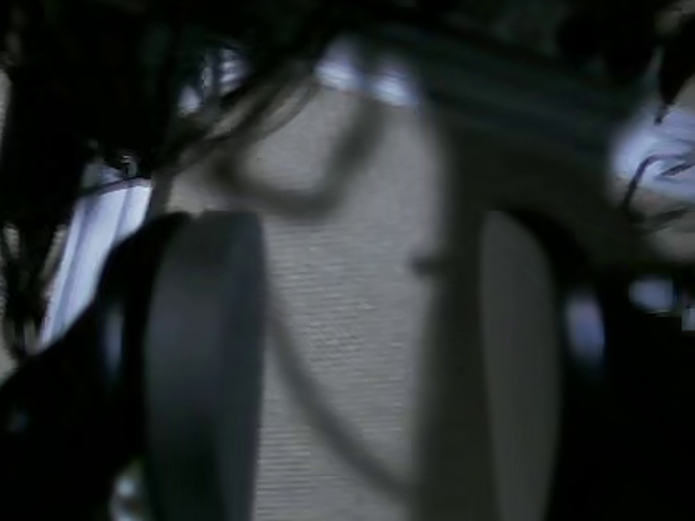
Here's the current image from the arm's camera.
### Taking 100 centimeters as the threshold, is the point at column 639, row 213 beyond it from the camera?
No

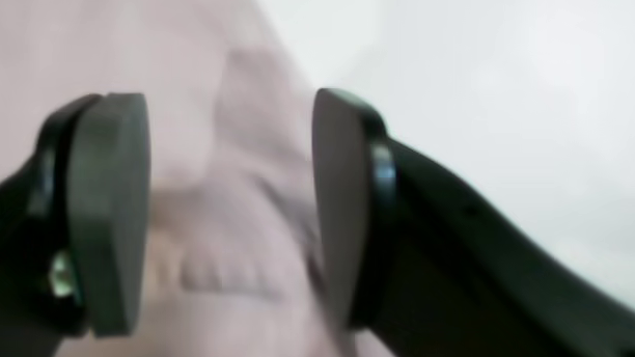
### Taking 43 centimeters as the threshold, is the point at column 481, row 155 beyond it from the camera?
No

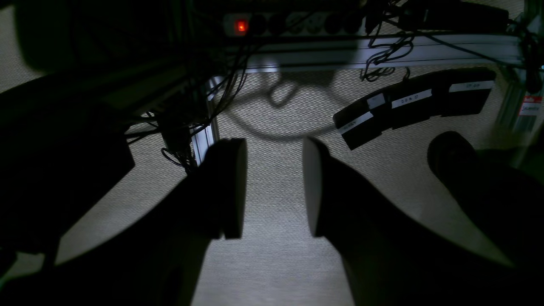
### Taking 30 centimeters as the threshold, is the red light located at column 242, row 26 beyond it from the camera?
Yes

